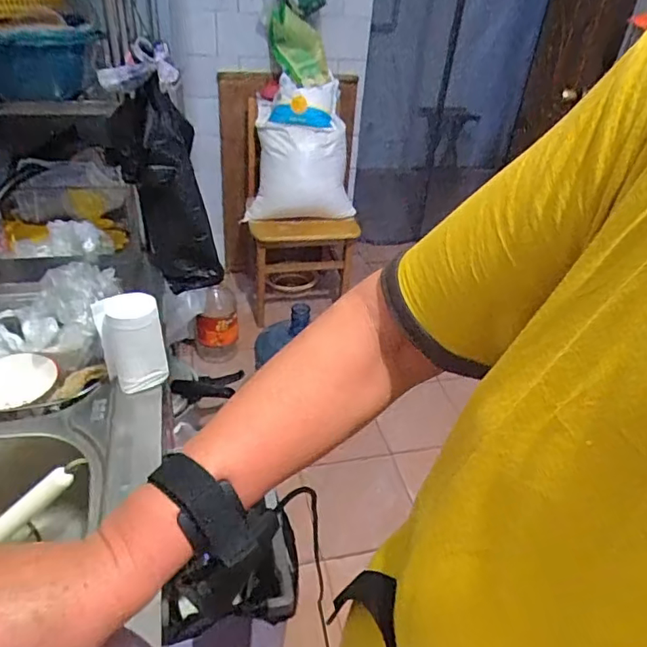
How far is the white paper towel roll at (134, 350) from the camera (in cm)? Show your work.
Edge pixels: (125, 293), (141, 392)
Real span ≈ 13.3 cm
Span in pixels = √((141 − 125)² + (392 − 293)²) = 100 px
Focal length ≈ 530 px
Distance = focal length × real span ÷ span in pixels = 530 × 13.3 ÷ 100 = 70.5 cm
